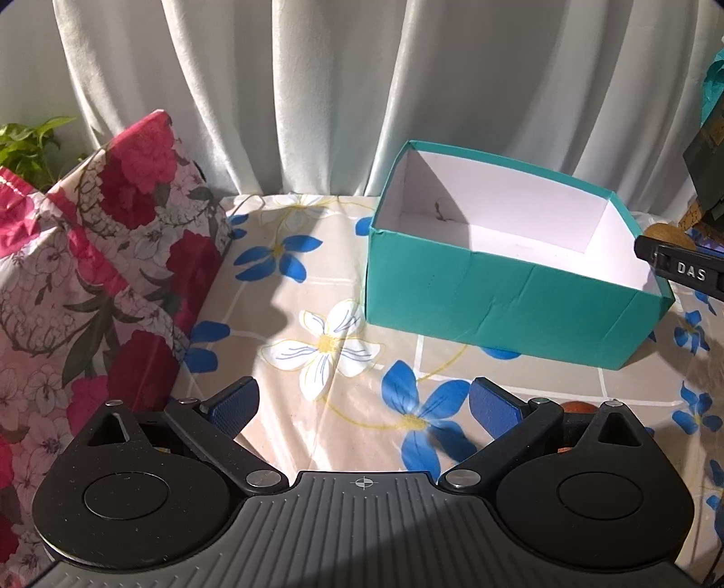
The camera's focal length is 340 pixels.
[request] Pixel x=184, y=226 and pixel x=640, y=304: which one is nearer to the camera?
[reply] pixel x=640, y=304
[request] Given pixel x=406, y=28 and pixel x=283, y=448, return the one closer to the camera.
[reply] pixel x=283, y=448
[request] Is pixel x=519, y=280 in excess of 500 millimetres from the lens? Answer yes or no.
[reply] no
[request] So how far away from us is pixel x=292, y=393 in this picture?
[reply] 272 millimetres
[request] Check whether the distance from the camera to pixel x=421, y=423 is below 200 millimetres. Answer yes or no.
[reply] no
